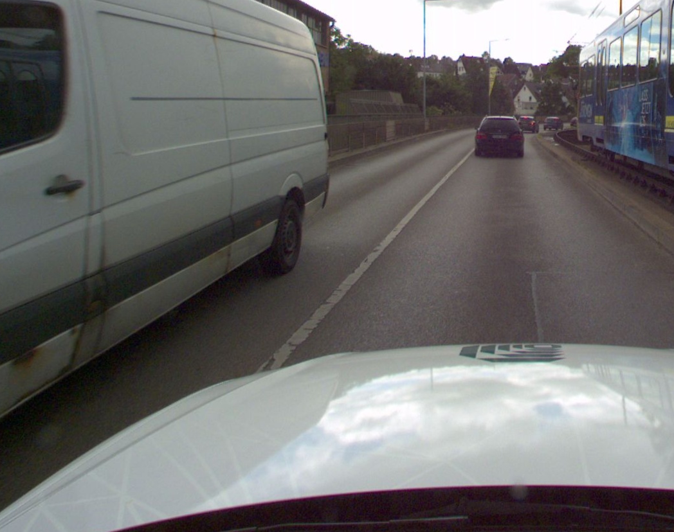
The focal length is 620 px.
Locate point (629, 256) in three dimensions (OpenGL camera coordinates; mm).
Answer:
(3036, 12, -6228)

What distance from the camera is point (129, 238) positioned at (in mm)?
3874

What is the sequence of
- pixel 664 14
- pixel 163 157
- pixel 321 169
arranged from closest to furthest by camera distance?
1. pixel 163 157
2. pixel 321 169
3. pixel 664 14

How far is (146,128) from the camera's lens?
13.0 ft

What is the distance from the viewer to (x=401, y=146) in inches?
1076

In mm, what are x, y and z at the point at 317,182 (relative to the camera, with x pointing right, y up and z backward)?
(-197, 933, -7412)

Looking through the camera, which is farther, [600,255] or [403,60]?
[403,60]

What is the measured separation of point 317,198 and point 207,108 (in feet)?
8.83

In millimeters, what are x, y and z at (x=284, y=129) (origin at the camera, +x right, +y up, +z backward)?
(-486, 1272, -6148)

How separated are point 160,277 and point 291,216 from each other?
241cm

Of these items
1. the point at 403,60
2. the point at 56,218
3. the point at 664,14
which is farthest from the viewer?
the point at 403,60

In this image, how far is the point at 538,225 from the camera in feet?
27.0

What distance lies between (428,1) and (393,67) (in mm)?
23983

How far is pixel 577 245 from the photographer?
691cm

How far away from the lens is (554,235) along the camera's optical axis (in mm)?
7463

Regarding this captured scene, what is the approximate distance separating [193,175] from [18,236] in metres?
1.49

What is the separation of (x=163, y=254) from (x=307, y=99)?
10.5 feet

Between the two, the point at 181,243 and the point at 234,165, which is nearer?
the point at 181,243

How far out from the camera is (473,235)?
25.5 ft

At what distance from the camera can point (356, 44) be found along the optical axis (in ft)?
227

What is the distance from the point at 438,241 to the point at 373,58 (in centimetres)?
6998

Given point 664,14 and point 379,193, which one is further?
point 379,193

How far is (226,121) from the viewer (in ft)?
16.3
